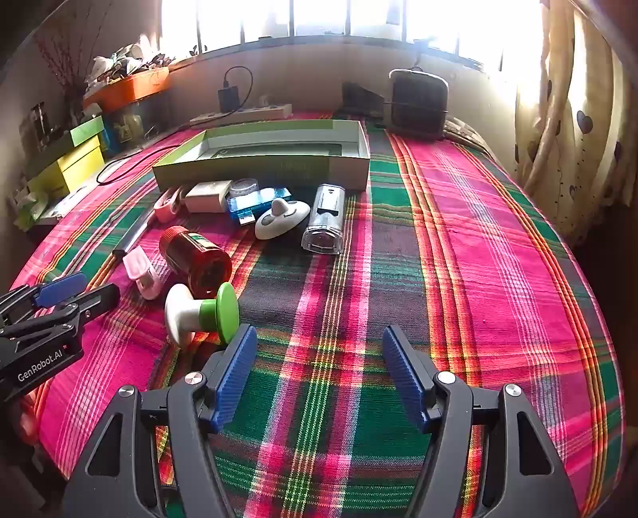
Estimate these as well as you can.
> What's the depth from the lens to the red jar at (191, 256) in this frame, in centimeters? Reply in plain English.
Maybe 12.5 centimeters.
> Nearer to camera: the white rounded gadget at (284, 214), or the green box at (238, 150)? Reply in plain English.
the white rounded gadget
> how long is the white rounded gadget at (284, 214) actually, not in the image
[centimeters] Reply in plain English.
4.0 centimeters or so.
